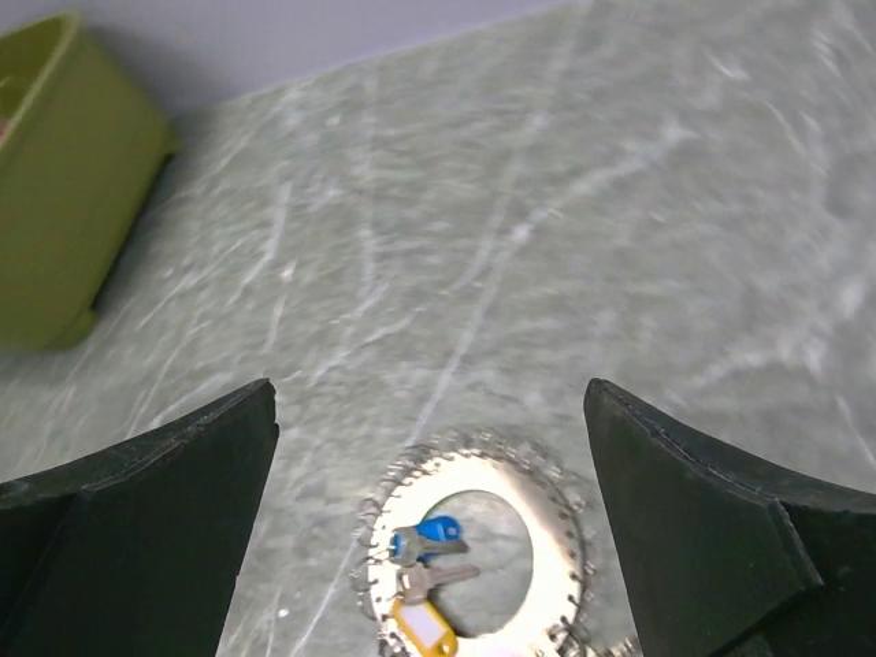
how far left or right do the fingers have to go to be in line with the yellow-tagged key @ <420, 622>
Reply in plain English. It's 0.011 m to the left.
how far left or right do the fingers have to go to be in line with the small silver key @ <418, 578>
Reply in plain English. It's 0.014 m to the left.
What's the fingertip-to-target distance if the target is the blue-tagged key @ <435, 537>? Reply in plain English. roughly 0.235 m
Let me know the depth of the small silver key @ <418, 578>. Reply in plain English. It's roughly 0.342 m from the lens.
